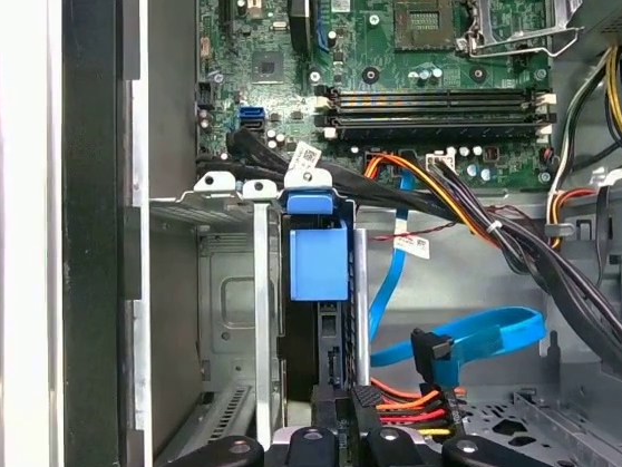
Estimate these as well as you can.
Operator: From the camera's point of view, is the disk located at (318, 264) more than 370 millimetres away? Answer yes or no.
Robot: No.
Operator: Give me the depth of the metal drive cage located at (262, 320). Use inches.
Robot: Somewhere near 6.5 inches.
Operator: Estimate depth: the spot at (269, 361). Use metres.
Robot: Estimated at 0.165 metres.
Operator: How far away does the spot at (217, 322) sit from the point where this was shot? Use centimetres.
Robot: About 31.7 centimetres.
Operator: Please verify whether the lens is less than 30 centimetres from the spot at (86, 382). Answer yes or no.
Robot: Yes.
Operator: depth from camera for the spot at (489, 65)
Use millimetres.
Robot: The camera is 305 millimetres from the spot at (489, 65).
